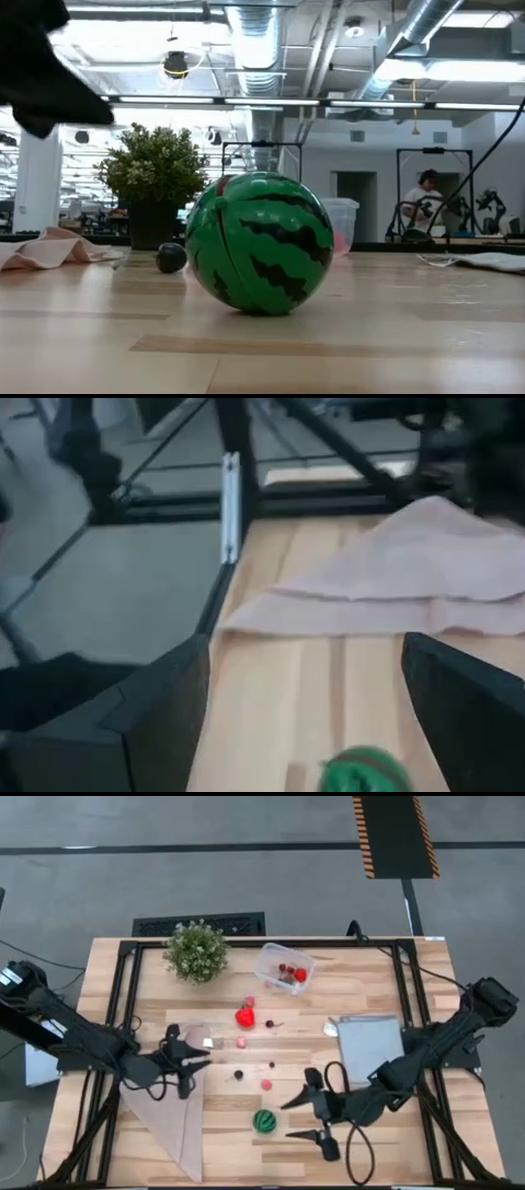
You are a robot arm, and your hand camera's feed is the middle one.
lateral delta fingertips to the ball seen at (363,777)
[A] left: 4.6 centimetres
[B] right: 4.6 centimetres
B
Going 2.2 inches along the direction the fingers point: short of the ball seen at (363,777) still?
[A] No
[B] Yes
B
